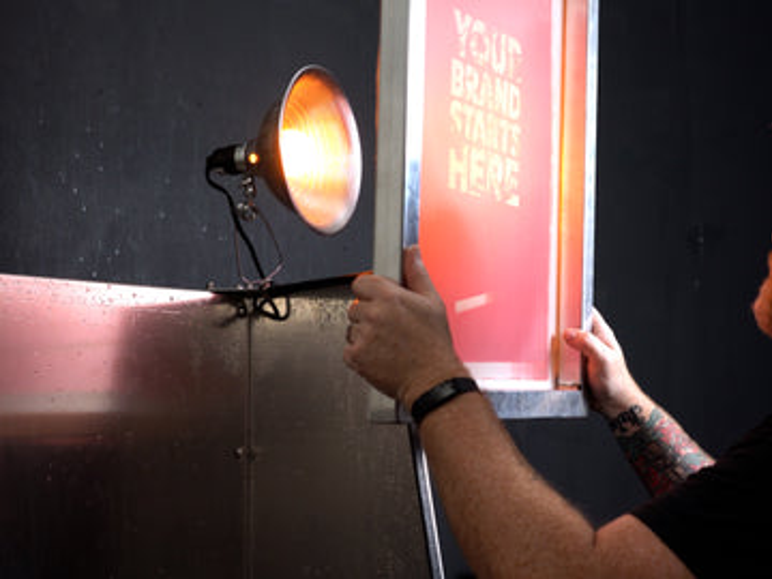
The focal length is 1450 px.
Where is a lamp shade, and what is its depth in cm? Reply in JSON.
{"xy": [312, 151], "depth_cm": 172.3}
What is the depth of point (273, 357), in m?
1.742
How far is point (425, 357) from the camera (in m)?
1.356
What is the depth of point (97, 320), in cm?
164.5
